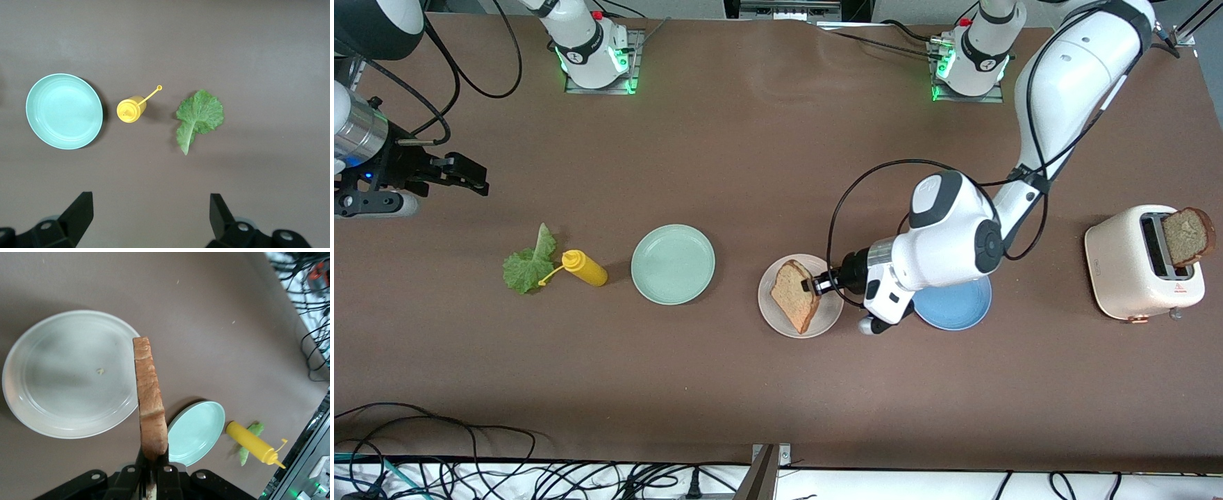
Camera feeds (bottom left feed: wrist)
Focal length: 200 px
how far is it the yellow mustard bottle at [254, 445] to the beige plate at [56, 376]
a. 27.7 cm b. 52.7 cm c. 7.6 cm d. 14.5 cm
b.
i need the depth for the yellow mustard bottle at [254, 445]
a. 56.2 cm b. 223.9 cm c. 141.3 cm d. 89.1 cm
a.
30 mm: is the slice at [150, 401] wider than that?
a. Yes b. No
b.
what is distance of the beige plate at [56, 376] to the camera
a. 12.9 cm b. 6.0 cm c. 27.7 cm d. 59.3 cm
c.
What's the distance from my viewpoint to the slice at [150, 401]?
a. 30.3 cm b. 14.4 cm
b.
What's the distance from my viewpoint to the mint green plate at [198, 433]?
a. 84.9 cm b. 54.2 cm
b.
